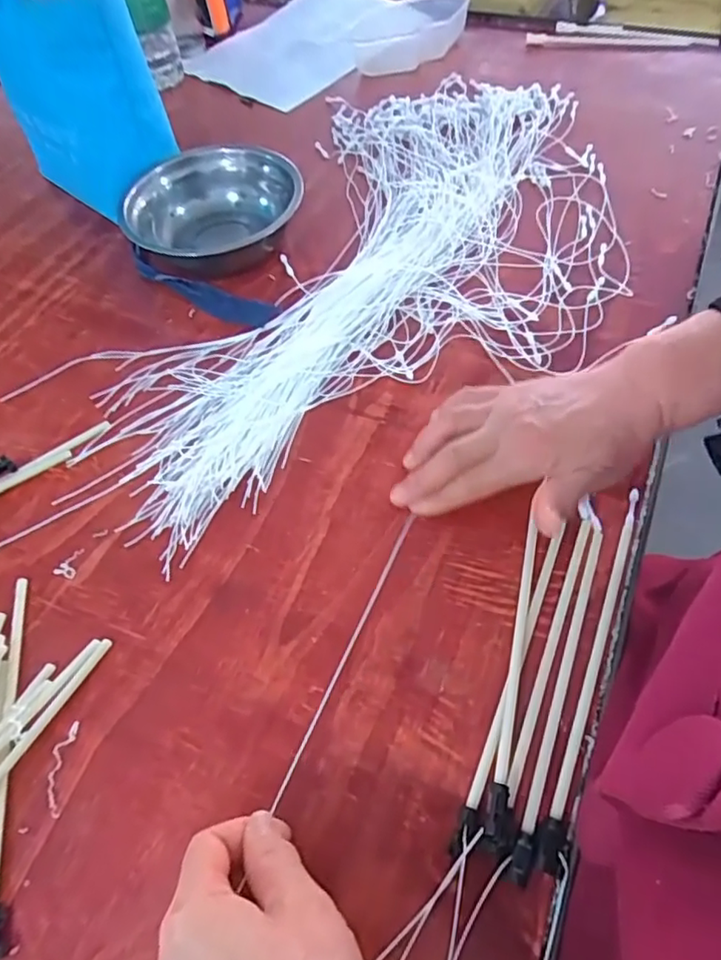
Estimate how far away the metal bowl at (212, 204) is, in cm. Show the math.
Edge pixels: (121, 207), (299, 207)
True size ~ 17.1 cm
Apparent size = 299 - 121 = 178 px
Focal length ~ 590 px
Depth = focal length * true size / apparent size = 590 * 17.1 / 178 = 56.7 cm
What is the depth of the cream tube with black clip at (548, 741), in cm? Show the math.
Edge pixels: (592, 510), (521, 884)
True size ~ 21.4 cm
Apparent size = sqrt((592 - 521)**2 + (884 - 510)**2) = 381 px
Depth = focal length * true size / apparent size = 590 * 21.4 / 381 = 33.1 cm
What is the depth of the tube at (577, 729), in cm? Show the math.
Edge pixels: (630, 495), (546, 870)
True size ~ 21.8 cm
Apparent size = sqrt((630 - 546)**2 + (870 - 495)**2) = 384 px
Depth = focal length * true size / apparent size = 590 * 21.8 / 384 = 33.5 cm
